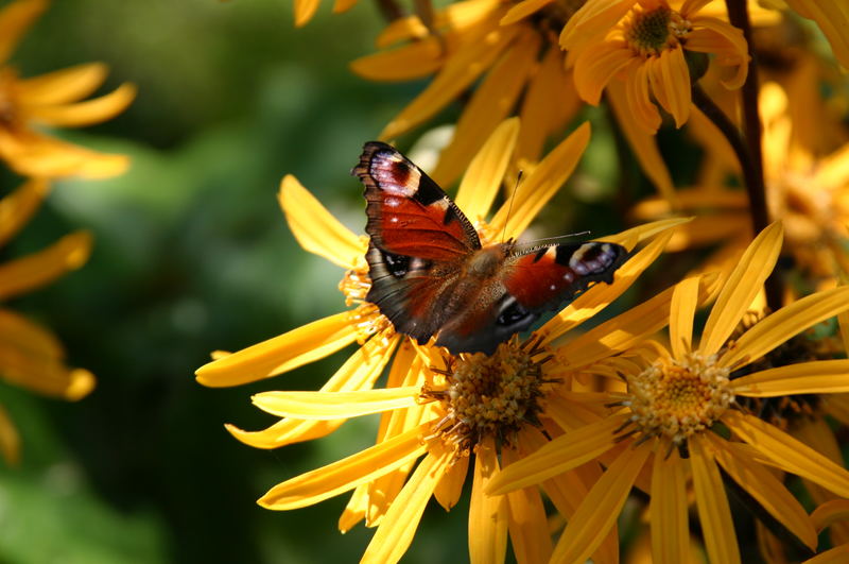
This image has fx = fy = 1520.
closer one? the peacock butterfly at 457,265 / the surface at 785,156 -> peacock butterfly at 457,265
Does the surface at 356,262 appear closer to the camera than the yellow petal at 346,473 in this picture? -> No
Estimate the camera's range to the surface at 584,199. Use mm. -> 359
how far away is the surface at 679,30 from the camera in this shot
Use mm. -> 274
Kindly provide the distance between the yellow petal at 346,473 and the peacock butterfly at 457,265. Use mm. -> 49
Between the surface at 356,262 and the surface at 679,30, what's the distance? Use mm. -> 81
